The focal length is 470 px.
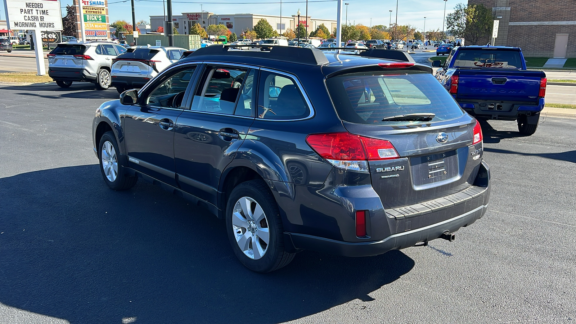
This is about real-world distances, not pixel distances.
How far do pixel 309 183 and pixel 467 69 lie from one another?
7.20m

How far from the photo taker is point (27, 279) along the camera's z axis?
12.3ft

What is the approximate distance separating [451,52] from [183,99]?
871 centimetres

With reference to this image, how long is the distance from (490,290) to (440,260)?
60 centimetres

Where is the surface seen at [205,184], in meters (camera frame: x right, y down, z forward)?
(-0.76, 0.21, 4.34)

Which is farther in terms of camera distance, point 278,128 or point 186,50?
point 186,50

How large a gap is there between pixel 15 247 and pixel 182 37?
4089 centimetres

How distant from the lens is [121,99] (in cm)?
547

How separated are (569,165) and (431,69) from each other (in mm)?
4697

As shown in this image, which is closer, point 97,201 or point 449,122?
point 449,122

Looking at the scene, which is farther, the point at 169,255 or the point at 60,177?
the point at 60,177

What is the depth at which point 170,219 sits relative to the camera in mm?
5105

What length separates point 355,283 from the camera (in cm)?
376

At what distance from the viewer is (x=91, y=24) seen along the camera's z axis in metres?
38.7

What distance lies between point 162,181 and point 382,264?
8.05ft

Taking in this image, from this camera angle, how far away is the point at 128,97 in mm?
5367

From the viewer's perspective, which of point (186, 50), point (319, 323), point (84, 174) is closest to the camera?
point (319, 323)

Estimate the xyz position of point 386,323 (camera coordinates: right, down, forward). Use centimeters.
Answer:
(68, 111, 321)

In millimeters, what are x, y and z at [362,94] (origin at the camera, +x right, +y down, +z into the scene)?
(558, -507, 3518)

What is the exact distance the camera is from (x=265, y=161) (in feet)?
11.8

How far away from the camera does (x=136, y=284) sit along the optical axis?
3678mm

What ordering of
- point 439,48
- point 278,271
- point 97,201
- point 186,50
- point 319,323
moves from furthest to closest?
point 439,48, point 186,50, point 97,201, point 278,271, point 319,323

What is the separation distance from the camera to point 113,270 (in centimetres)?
390
